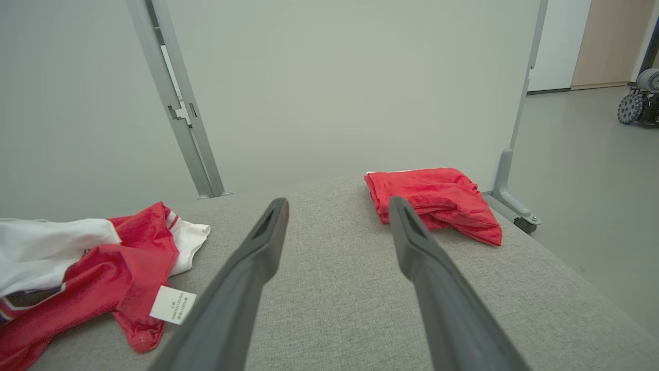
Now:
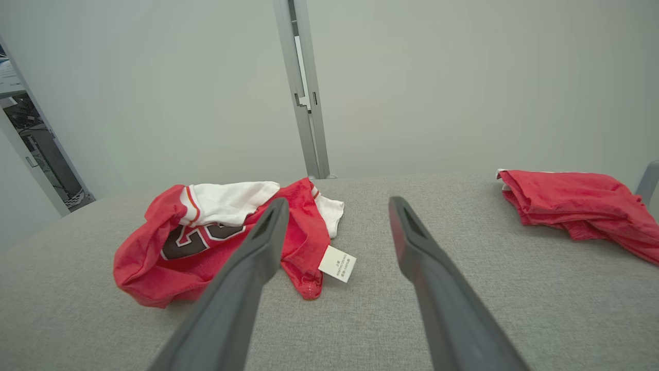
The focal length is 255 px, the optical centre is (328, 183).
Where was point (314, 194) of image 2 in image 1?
[171, 220]
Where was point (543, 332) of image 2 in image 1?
[386, 333]
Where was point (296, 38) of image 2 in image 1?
[163, 47]
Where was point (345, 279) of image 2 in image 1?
[181, 322]
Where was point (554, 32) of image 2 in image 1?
[412, 45]
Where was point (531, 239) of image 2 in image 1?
[387, 236]
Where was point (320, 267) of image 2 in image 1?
[152, 312]
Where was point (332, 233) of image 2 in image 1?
[185, 265]
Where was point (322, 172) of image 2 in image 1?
[215, 190]
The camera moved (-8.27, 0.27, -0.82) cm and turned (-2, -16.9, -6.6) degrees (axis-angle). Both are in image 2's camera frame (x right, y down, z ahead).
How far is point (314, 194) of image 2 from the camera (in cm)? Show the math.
Same point in image 1: (171, 220)
Lens distortion: small
Corrected for the turn = (171, 220) rotated by (2, 16.9, 6.6) degrees = (259, 195)
Shift in x = 259 − 314 = -55 px
Pixels from centre = 259 − 328 = -69 px
Depth = (focal length × move right − pixels from centre × move ahead) / shift = (255 × (-8.27) − (-69) × (-0.82)) / (-55) = (-2108.85 − 56.58) / (-55) = -2165.43 / (-55) = 39.4 cm
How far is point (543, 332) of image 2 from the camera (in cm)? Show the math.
Same point in image 1: (386, 333)
Lens distortion: too large to triangulate
Estimated depth ≈ 20.0 cm
